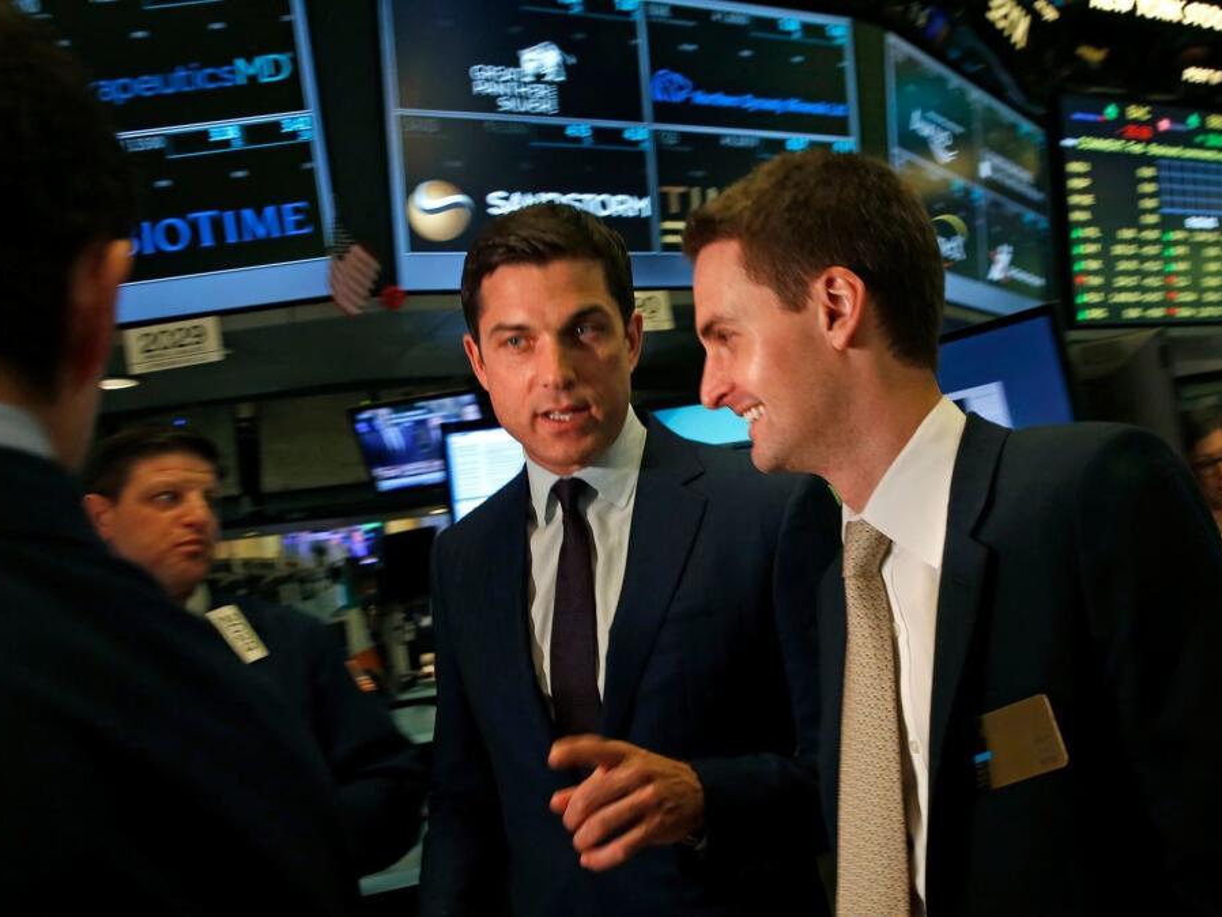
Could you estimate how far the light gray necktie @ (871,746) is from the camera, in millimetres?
It's 1296 millimetres away.
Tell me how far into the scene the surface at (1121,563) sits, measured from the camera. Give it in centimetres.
Roughly 117.5 centimetres from the viewpoint.
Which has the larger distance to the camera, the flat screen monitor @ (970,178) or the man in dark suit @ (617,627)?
It's the flat screen monitor.
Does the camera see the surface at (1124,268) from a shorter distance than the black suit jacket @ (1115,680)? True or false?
false
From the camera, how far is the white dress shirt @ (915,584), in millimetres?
I'd say 1319 millimetres.
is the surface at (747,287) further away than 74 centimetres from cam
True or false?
true
